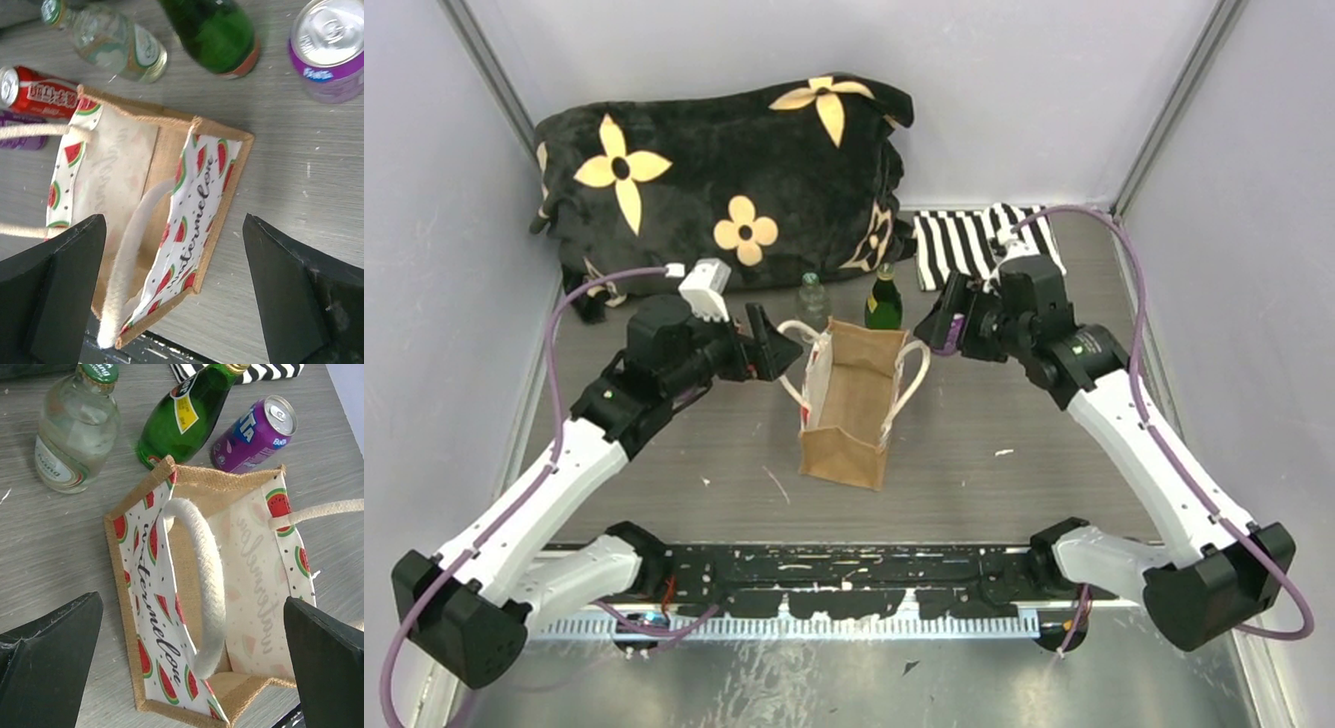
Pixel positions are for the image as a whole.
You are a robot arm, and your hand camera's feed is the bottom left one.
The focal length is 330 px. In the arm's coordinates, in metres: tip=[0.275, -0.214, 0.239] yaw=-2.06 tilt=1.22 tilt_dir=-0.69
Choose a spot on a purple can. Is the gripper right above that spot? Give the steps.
Purple can: pixel (254, 434)
Going straight down, the gripper lands at: (89, 631)
Offset right in the image: about 0.152 m
Offset up in the image: about 0.238 m
Image right, in the arm's axes = (cos(yaw), sin(yaw)) = (cos(-2.06), sin(-2.06)) = (-0.470, -0.883)
Image up, in the arm's axes = (-sin(yaw), cos(yaw)) = (0.883, -0.470)
Move = offset right * image right + offset up * image up = 0.152 * (-0.470, -0.883) + 0.238 * (0.883, -0.470) = (0.139, -0.246) m
New position = tip + move = (0.275, -0.214) + (0.139, -0.246) = (0.414, -0.460) m
Distance to move = sqrt(0.139^2 + (-0.246)^2) = 0.283 m
Lined up (within 0.02 m)? 0.283 >= 0.02, so no
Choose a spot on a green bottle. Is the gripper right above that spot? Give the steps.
Green bottle: pixel (184, 414)
Going straight down, the gripper lands at: (89, 631)
Offset right in the image: about 0.047 m
Offset up in the image: about 0.209 m
Image right, in the arm's axes = (cos(yaw), sin(yaw)) = (cos(-2.06), sin(-2.06)) = (-0.470, -0.883)
Image up, in the arm's axes = (-sin(yaw), cos(yaw)) = (0.883, -0.470)
Move = offset right * image right + offset up * image up = 0.047 * (-0.470, -0.883) + 0.209 * (0.883, -0.470) = (0.162, -0.140) m
New position = tip + move = (0.275, -0.214) + (0.162, -0.140) = (0.437, -0.354) m
Distance to move = sqrt(0.162^2 + (-0.140)^2) = 0.214 m
Lined up (within 0.02 m)? 0.214 >= 0.02, so no
